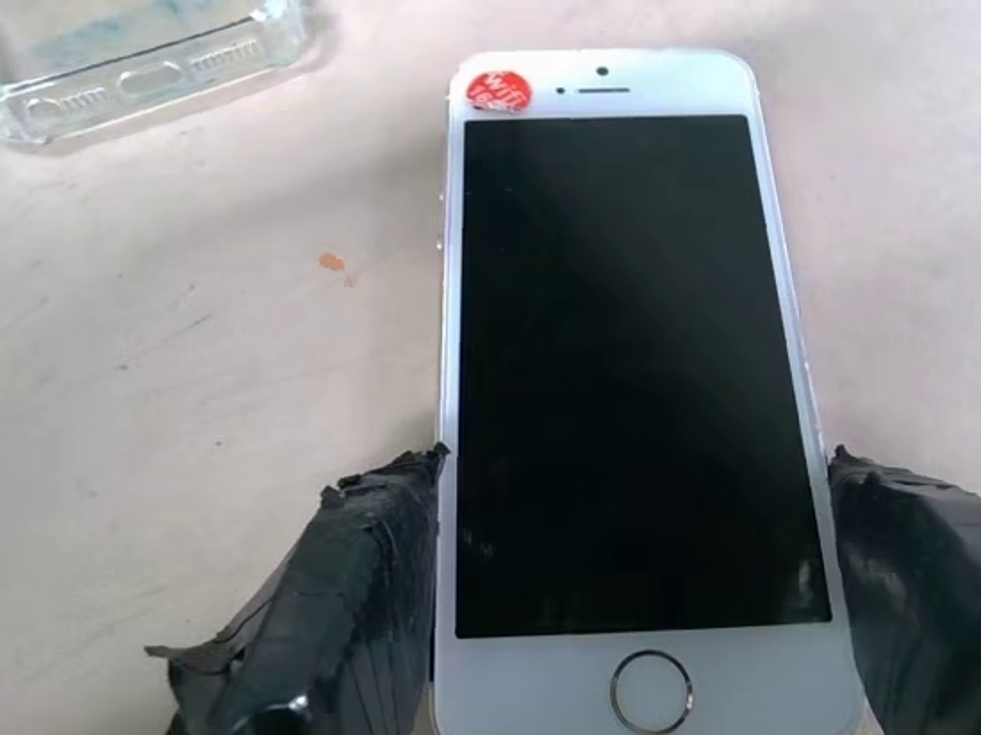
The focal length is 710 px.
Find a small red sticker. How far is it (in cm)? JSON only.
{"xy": [496, 84], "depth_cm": 13.2}
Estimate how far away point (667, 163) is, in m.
0.125
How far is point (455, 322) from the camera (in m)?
0.111
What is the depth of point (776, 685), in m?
0.091
